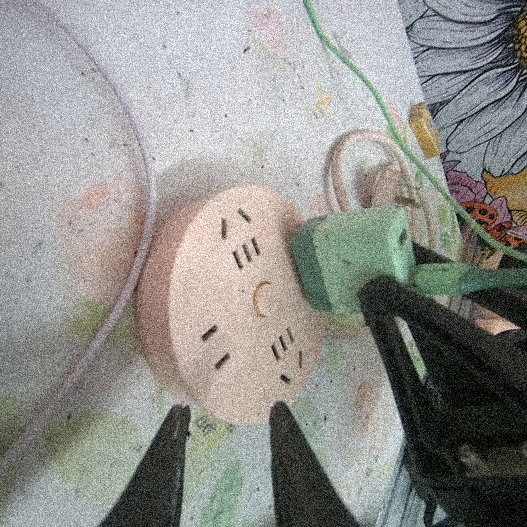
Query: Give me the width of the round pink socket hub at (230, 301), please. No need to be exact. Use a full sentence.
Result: A grasp on the round pink socket hub at (230, 301) requires a jaw opening of about 8 cm.
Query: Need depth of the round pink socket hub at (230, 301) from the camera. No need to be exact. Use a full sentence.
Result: Along the camera's viewing axis, the round pink socket hub at (230, 301) is 12 cm out.
